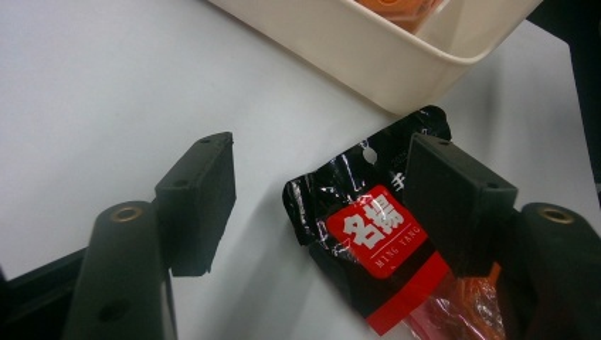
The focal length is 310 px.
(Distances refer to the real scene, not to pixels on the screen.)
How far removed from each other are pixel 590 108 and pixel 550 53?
0.07 metres

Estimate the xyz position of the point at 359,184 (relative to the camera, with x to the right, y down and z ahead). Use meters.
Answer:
(0.027, 0.007, 0.144)

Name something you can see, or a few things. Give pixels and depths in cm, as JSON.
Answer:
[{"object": "snack package", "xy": [376, 234], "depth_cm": 12.9}]

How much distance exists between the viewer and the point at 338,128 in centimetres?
17.4

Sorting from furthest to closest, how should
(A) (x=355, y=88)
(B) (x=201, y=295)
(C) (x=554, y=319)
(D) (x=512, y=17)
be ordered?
(A) (x=355, y=88)
(D) (x=512, y=17)
(B) (x=201, y=295)
(C) (x=554, y=319)

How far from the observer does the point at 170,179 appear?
0.243 feet

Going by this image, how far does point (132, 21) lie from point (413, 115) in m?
0.17

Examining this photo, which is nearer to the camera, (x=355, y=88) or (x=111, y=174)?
(x=111, y=174)

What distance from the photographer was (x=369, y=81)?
0.567 feet

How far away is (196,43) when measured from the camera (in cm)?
17.8

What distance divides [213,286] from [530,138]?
241mm

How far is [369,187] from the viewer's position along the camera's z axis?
5.70 inches

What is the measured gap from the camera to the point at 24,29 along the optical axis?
0.15 metres

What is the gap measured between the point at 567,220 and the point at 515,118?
20.5 cm

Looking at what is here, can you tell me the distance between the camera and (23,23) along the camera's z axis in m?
0.15

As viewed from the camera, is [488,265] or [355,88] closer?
[488,265]

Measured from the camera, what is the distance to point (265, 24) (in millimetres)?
181

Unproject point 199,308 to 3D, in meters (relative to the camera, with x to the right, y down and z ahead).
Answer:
(-0.036, 0.049, 0.109)
